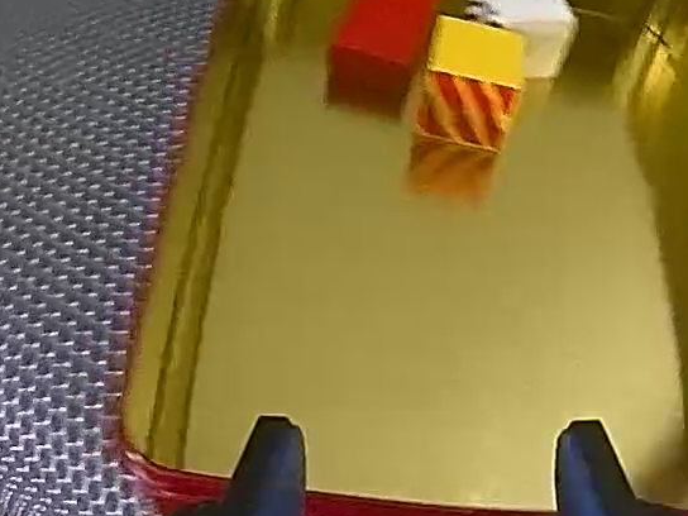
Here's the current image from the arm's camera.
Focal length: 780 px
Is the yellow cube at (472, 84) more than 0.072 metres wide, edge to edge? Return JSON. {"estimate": false}
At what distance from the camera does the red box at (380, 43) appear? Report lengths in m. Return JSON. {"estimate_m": 0.281}
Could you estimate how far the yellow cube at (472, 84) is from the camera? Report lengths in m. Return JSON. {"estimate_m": 0.257}
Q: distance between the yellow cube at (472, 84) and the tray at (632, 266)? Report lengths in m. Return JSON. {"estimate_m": 0.082}
